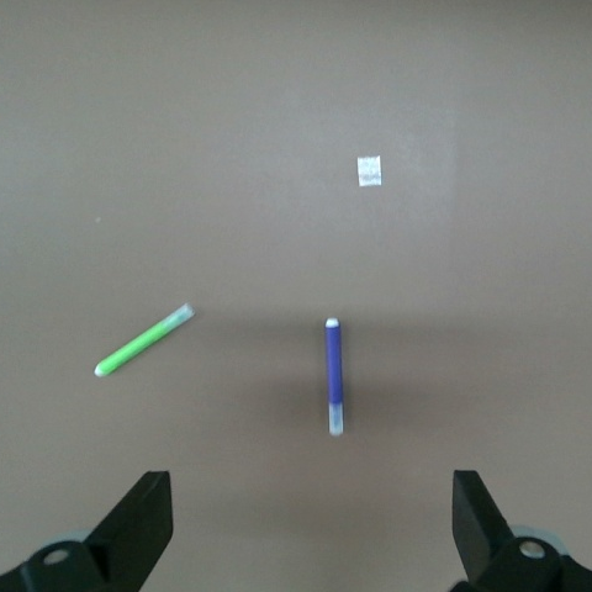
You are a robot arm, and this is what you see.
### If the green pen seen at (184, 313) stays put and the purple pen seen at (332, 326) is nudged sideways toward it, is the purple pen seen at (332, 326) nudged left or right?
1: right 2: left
2

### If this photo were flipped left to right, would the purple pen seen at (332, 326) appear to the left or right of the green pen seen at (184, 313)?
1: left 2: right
1

